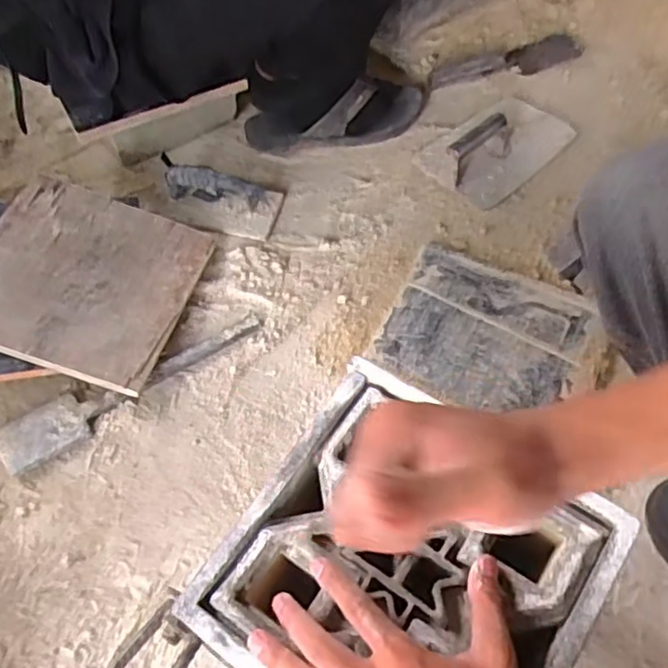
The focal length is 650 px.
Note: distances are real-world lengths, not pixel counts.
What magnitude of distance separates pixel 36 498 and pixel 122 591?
14.3 centimetres

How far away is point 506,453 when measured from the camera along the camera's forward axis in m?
0.247

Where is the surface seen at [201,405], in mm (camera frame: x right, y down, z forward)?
(-154, 83, 763)

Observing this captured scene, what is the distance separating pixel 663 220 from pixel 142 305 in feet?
1.947

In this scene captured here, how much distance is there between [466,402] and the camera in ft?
2.443

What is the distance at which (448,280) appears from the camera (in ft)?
2.716

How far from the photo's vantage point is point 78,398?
760mm

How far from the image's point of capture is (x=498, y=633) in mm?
393

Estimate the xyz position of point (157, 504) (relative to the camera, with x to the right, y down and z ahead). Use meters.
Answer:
(-0.188, 0.182, 0.699)

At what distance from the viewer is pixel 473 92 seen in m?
1.029

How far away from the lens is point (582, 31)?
1.108 m

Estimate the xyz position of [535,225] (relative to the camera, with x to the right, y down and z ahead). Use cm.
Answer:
(27.8, -15.0, 90.5)

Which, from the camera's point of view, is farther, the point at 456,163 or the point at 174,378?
the point at 456,163

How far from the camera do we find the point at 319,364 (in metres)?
0.790

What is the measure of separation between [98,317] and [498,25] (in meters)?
0.818

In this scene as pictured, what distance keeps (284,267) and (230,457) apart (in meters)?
0.266

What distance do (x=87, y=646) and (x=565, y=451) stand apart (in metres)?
0.552

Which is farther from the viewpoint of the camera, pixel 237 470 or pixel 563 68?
pixel 563 68

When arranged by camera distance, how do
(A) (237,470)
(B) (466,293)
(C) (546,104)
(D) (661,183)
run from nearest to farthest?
(D) (661,183)
(A) (237,470)
(B) (466,293)
(C) (546,104)

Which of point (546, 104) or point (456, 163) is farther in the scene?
point (546, 104)

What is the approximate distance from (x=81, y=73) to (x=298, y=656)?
2.221 feet

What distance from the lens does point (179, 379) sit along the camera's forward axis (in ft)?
2.555

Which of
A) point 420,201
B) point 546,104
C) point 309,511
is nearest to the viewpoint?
point 309,511
